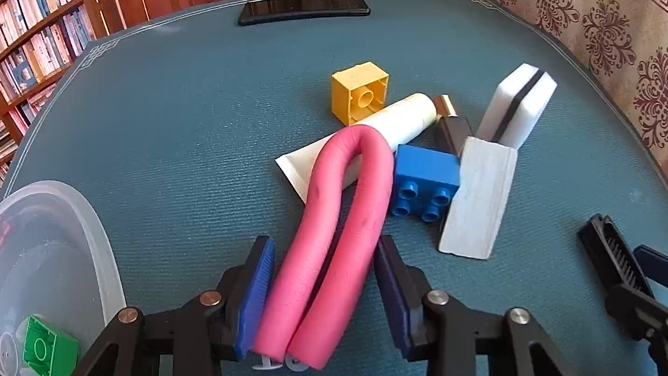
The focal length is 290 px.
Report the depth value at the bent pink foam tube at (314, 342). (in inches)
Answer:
3.5 in
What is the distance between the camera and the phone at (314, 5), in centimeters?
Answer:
32.2 cm
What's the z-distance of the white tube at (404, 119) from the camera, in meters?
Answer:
0.160 m
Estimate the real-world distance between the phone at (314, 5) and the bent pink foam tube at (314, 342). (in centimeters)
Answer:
35.7 cm
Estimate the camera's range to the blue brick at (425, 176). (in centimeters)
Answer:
12.2 cm
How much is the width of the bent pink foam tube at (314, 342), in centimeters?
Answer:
3.2 cm
